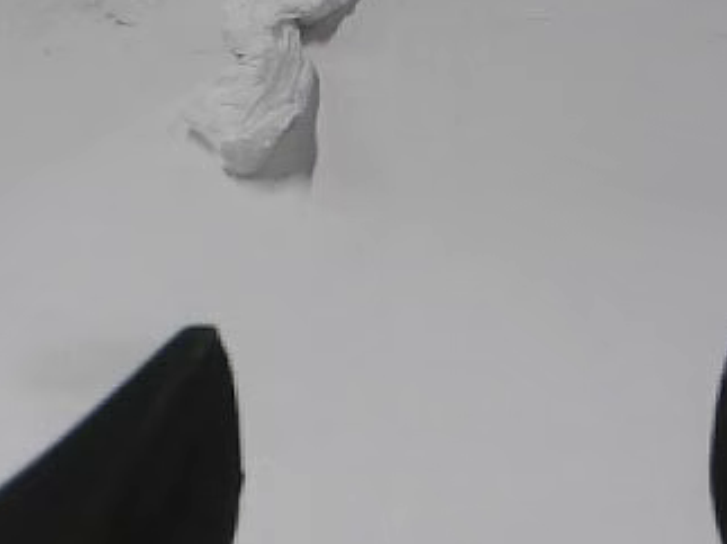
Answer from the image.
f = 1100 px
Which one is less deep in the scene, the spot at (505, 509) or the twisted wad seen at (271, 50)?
The spot at (505, 509).
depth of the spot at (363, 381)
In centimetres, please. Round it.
36 cm.
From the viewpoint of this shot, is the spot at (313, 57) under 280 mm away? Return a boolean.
False
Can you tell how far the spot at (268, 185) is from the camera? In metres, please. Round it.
0.41 m.
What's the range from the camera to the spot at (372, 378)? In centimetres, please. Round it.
36 cm.
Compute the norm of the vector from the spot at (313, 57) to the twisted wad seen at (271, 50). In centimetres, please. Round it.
3 cm.
